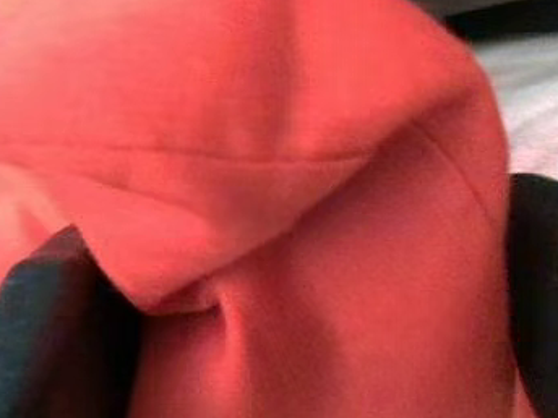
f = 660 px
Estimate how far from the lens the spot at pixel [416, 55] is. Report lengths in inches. Close to 2.9 in.
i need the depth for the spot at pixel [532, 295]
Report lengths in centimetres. Depth: 8.5 cm.
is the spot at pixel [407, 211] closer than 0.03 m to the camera Nope
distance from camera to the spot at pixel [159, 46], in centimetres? Estimated at 6.3 cm.
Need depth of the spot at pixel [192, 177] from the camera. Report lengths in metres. Somewhere near 0.062 m.
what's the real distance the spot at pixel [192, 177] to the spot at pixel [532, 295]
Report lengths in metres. I'd say 0.049 m.
